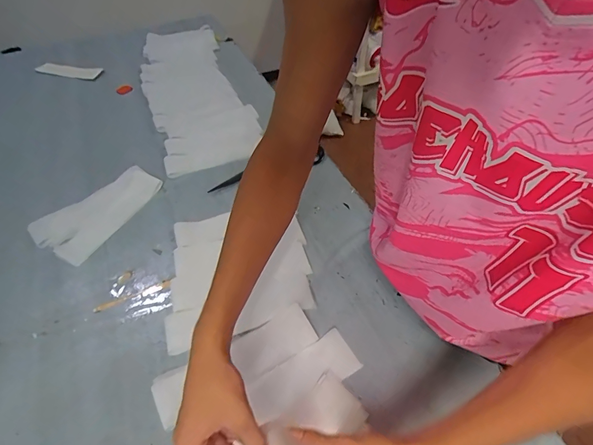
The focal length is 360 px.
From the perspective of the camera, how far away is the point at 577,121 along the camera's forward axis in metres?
0.190

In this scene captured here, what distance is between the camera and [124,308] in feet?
2.041

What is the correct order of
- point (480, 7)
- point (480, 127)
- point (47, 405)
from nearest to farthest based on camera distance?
point (480, 7) < point (480, 127) < point (47, 405)

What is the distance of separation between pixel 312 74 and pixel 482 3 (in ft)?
0.513

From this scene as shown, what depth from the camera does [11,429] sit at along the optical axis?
0.505 meters

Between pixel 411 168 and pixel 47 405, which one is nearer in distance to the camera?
pixel 411 168

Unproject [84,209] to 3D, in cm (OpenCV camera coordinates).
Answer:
(-45.4, -2.9, 77.2)

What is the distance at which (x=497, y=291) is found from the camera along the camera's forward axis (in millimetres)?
304

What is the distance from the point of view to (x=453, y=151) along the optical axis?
10.25 inches

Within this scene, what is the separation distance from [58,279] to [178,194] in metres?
0.280

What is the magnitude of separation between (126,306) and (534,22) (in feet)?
2.146

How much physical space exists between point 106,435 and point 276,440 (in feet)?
0.911

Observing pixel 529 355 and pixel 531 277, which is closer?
pixel 531 277

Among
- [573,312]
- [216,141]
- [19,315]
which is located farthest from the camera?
[216,141]

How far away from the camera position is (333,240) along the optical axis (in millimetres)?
704

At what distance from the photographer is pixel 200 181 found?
0.828 meters

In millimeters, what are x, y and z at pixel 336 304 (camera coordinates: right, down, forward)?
(66, 137, 603)

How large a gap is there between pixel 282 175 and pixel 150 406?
0.394 metres

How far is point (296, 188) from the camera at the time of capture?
40.7cm

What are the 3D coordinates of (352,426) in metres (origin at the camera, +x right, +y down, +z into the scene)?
(0.074, 0.270, 0.478)

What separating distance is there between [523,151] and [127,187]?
780 millimetres

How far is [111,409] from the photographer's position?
520 mm

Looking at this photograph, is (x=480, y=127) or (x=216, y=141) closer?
(x=480, y=127)
